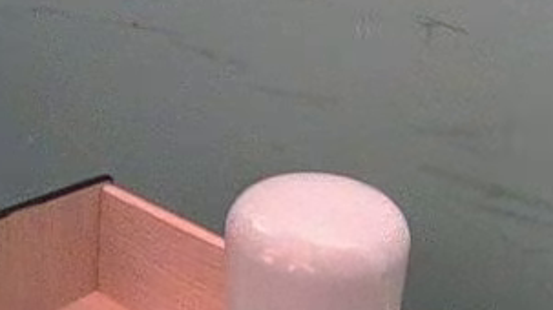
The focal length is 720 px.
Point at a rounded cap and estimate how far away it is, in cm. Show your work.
Location: (314, 241)
Edge pixels: (227, 273), (404, 273)
Apparent size = 404 - 227 = 177 px
Actual size ~ 3.1 cm
Distance = focal length * actual size / apparent size = 720 * 3.1 / 177 = 12.6 cm
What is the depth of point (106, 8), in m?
0.41
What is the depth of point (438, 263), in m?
0.32
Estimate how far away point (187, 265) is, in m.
0.29
